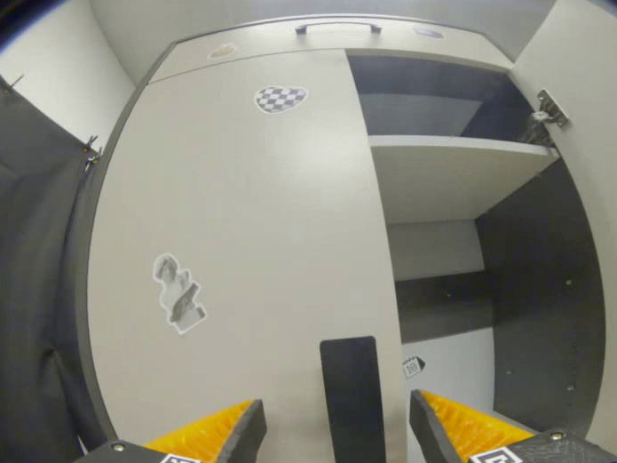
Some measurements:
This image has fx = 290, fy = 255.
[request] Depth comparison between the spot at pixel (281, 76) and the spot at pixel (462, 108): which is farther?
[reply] the spot at pixel (462, 108)
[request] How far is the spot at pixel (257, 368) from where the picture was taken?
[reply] approximately 159 mm
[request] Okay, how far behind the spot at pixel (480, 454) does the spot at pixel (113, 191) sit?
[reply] approximately 172 mm
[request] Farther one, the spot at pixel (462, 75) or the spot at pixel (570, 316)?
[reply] the spot at pixel (462, 75)
